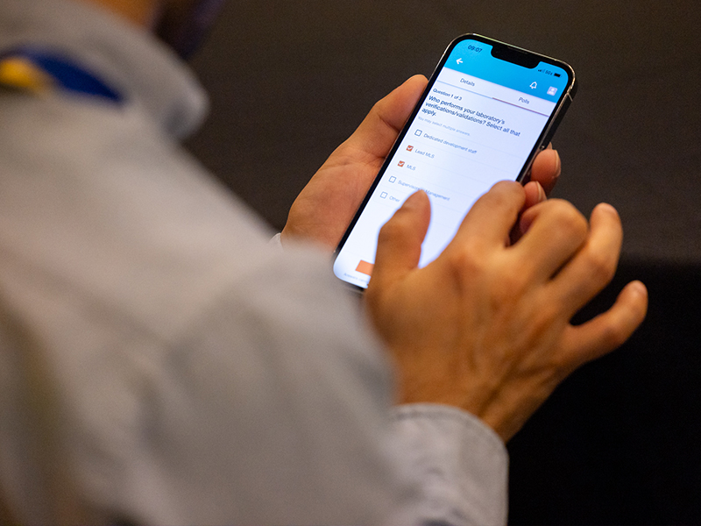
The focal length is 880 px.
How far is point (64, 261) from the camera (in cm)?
22.4
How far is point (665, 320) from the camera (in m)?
0.433
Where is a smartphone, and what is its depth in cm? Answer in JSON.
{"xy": [462, 143], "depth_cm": 39.3}
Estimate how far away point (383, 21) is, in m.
0.526
